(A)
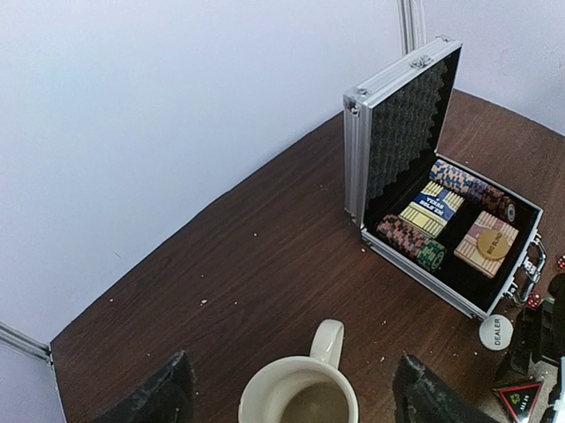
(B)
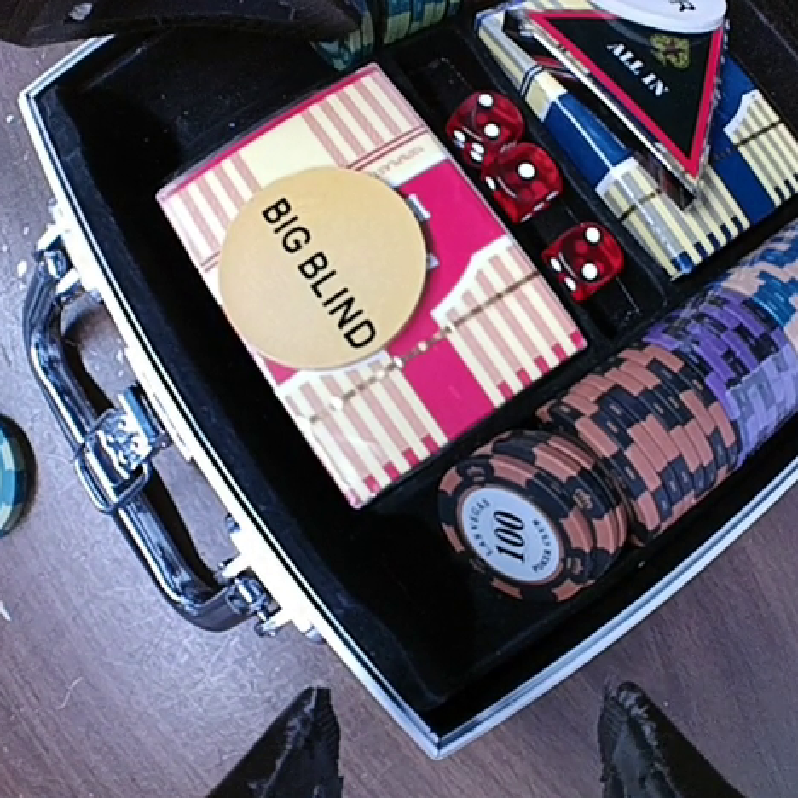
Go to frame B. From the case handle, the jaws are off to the right as seen in the photo.
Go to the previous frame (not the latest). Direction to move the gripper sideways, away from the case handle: left.
